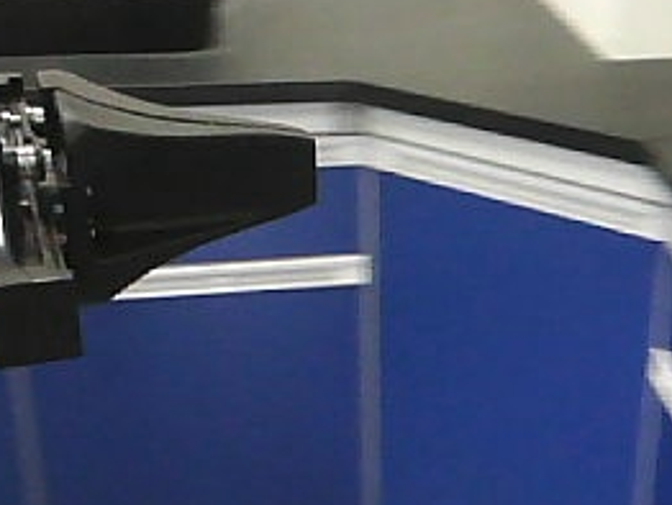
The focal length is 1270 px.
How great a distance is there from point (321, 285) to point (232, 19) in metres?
0.38

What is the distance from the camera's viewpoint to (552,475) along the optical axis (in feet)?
4.38

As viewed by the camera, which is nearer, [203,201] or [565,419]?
[203,201]

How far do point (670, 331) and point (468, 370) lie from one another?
0.919 feet

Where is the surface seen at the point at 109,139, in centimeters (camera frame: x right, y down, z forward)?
(-5.7, -2.8, 33.4)

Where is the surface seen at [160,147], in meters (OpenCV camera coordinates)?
(-0.045, -0.027, 0.341)

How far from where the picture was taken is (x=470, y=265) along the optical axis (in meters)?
1.33

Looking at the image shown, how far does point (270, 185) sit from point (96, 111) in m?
0.05

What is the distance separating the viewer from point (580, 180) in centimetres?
119.8

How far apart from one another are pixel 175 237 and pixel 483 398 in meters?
1.06

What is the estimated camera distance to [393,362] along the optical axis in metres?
1.47

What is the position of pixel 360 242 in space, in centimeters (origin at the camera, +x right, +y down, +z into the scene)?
(2.6, -1.1, 143.9)

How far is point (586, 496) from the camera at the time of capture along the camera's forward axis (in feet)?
4.30

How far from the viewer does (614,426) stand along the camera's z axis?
1252mm

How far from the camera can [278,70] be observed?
4.555 ft

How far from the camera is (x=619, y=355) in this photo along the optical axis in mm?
1220

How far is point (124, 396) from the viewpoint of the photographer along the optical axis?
150.1 centimetres

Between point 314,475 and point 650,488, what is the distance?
47.1cm

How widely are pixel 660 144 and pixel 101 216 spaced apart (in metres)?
0.85
